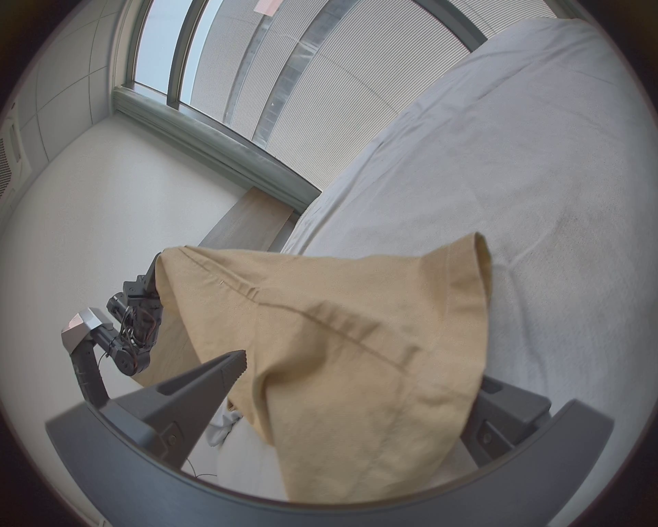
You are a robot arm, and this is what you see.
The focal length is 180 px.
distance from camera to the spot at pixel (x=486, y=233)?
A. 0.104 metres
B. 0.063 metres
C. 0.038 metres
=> A. 0.104 metres
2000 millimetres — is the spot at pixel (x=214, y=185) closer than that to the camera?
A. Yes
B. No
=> A. Yes
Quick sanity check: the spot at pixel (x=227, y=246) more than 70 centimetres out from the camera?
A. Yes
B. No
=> A. Yes
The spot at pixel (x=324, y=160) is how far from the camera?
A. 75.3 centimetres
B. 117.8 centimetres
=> B. 117.8 centimetres
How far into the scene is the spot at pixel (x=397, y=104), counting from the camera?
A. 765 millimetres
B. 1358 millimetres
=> A. 765 millimetres
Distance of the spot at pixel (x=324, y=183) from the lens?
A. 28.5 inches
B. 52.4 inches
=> B. 52.4 inches
